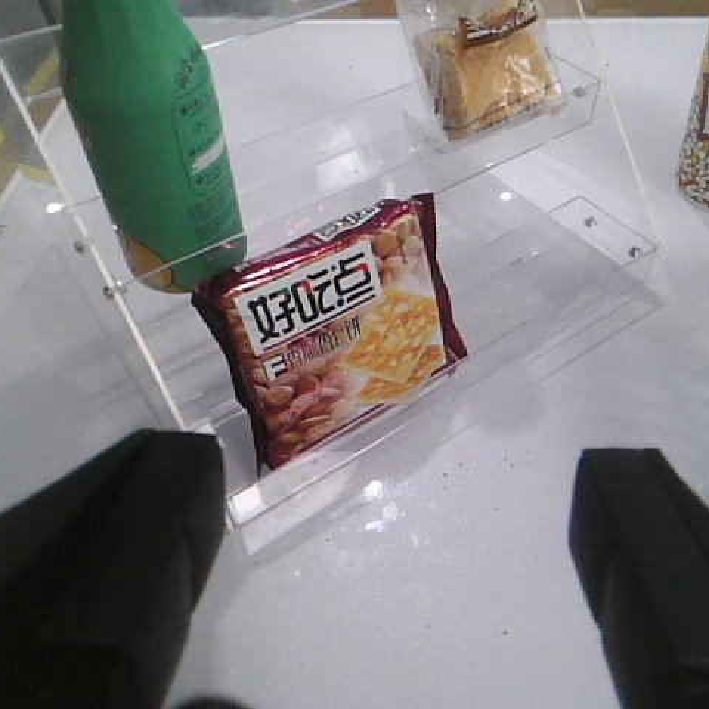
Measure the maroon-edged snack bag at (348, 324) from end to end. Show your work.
Physical span ≈ 13.6 cm
Opposite edges: (232, 377), (442, 282)
Span in pixels = sqrt((442 - 232)^2 + (377 - 282)^2) = 230 px
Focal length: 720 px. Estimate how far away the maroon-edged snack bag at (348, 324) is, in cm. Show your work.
Distance = focal length * physical span / span in pixels = 720 * 13.6 / 230 = 42.6 cm
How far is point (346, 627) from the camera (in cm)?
37.1
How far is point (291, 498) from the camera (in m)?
0.421
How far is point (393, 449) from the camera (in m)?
0.443
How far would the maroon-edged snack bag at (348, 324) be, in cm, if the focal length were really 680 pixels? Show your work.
Distance = focal length * physical span / span in pixels = 680 * 13.6 / 230 = 40.2 cm
